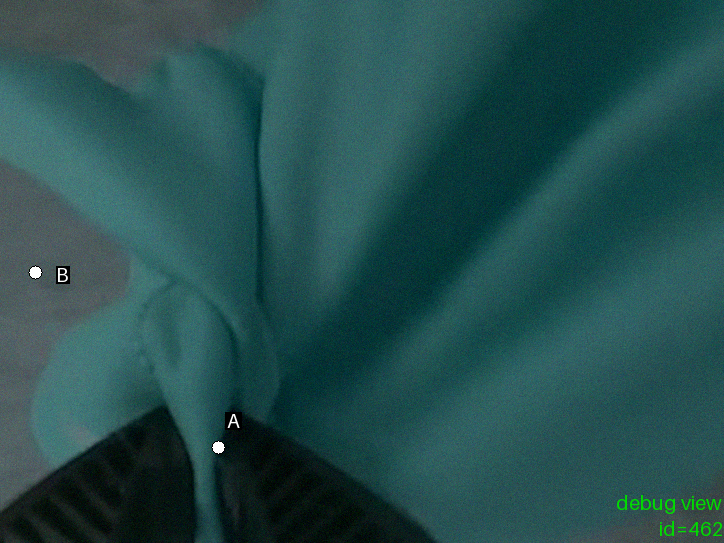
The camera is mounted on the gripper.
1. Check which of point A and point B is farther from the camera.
Point B.
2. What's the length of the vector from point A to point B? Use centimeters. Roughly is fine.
17 cm.
